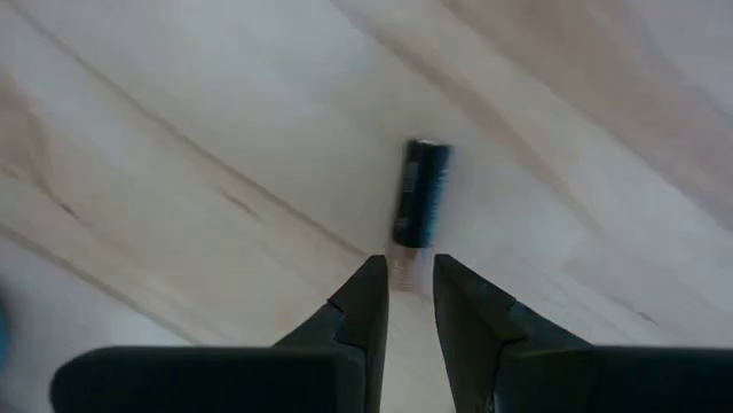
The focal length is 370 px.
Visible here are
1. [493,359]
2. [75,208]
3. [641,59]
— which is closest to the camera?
[493,359]

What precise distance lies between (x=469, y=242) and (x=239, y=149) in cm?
8.4

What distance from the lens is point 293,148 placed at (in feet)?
0.405

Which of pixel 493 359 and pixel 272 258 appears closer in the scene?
pixel 493 359

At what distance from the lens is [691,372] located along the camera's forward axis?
0.110 ft

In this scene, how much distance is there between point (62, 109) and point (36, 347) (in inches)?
3.95

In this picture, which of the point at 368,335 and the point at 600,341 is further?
the point at 600,341

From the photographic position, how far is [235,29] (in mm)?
114

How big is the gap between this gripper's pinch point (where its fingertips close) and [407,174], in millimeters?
31

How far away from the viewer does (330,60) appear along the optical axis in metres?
0.115

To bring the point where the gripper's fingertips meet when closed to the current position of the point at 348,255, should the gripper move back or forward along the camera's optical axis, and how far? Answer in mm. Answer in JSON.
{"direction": "forward", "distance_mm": 24}

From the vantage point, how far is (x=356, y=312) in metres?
0.071

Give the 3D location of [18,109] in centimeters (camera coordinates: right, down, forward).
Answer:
(-12.0, -3.4, 12.5)

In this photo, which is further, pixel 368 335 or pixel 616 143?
pixel 616 143

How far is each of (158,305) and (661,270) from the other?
0.606 feet

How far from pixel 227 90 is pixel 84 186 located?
0.212 ft

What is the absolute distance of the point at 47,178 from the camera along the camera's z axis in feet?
0.430

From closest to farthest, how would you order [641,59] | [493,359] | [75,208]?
[493,359]
[641,59]
[75,208]

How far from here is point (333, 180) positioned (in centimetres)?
12.6

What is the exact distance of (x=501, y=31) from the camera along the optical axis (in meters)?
0.110

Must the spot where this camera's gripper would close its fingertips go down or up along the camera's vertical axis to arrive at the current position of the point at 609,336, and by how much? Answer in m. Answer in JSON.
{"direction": "down", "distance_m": 0.028}

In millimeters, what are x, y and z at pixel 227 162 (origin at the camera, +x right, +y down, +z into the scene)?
(-49, -16, 126)

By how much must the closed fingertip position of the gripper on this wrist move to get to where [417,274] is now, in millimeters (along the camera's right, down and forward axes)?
(6, 4, 24)

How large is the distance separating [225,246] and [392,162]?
0.068 m

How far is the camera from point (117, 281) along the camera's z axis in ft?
0.463

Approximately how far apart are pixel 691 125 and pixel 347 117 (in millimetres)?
107

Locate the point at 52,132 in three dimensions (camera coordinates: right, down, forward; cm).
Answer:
(-11.0, -2.7, 12.6)
